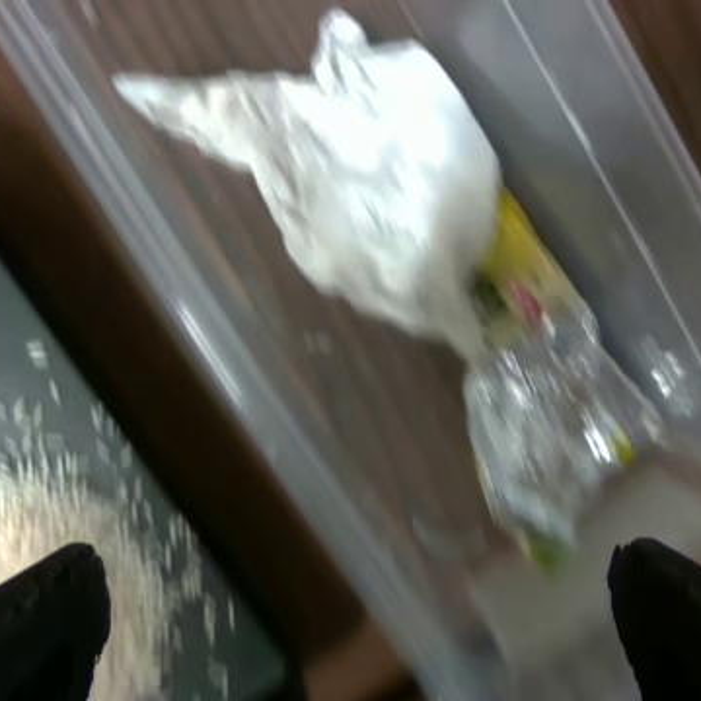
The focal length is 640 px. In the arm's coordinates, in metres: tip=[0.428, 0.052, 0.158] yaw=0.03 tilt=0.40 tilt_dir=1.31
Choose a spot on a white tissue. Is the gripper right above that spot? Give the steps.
White tissue: pixel (357, 139)
Spot straight below the gripper: (304, 402)
Error right in the image ≈ 0.017 m
Error up in the image ≈ 0.102 m
Image right, in the arm's axes = (cos(yaw), sin(yaw)) = (cos(0.03), sin(0.03)) = (1.000, 0.030)
Image up, in the arm's axes = (-sin(yaw), cos(yaw)) = (-0.030, 1.000)
Move = error right × image right + error up × image up = 0.017 × (1.000, 0.030) + 0.102 × (-0.030, 1.000) = (0.014, 0.103) m
New position = tip + move = (0.428, 0.052) + (0.014, 0.103) = (0.442, 0.155) m
Length of the move = √(0.014² + 0.103²) = 0.104 m
Lined up (within 0.02 m)? 0.104 ≥ 0.02, so no
